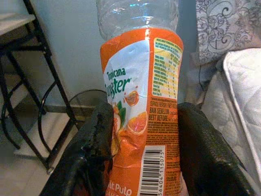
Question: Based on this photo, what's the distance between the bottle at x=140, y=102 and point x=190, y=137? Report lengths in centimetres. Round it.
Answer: 3 cm

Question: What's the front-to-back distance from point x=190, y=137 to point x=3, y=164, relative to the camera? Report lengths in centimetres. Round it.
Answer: 84 cm

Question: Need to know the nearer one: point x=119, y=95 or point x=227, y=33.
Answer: point x=119, y=95

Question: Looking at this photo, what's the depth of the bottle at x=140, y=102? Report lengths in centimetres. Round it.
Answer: 8 cm

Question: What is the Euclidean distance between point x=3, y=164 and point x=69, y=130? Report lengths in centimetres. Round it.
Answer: 38 cm

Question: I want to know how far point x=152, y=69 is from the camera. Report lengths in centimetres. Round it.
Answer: 8 cm

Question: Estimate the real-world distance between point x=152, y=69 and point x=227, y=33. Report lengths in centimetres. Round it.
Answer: 53 cm

